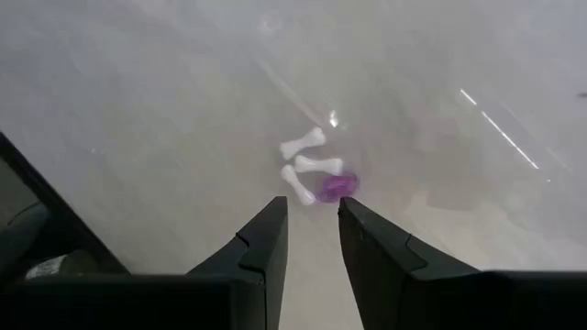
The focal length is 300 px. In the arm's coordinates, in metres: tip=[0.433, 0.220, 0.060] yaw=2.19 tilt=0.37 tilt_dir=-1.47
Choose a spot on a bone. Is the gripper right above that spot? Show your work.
Bone: pixel (315, 138)
Where the gripper would land: (343, 180)
Error right in the image ≈ -0.015 m
Error up in the image ≈ 0.022 m
Image right, in the arm's axes = (cos(yaw), sin(yaw)) = (cos(2.19), sin(2.19)) = (-0.580, 0.814)
Image up, in the arm's axes = (-sin(yaw), cos(yaw)) = (-0.814, -0.580)
Move = error right · image right + error up · image up = -0.015 · (-0.580, 0.814) + 0.022 · (-0.814, -0.580) = (-0.009, -0.025) m
New position = tip + move = (0.433, 0.220) + (-0.009, -0.025) = (0.424, 0.195) m
Distance to move = √((-0.009)² + (-0.025)²) = 0.027 m
Lined up (within 0.02 m)? 0.027 ≥ 0.02, so no
